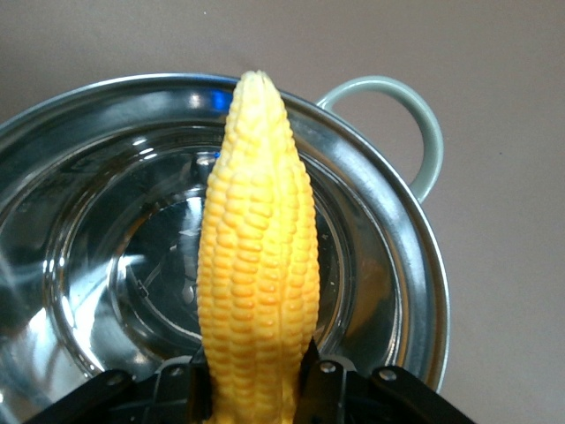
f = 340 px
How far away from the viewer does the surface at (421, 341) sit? roughly 168 mm
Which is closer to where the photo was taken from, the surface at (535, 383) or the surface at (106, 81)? the surface at (106, 81)
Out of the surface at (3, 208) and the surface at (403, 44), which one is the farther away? the surface at (403, 44)
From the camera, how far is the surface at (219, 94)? roughly 146 mm
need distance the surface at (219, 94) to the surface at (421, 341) roughly 151 mm
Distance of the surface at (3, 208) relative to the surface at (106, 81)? roughly 76 mm
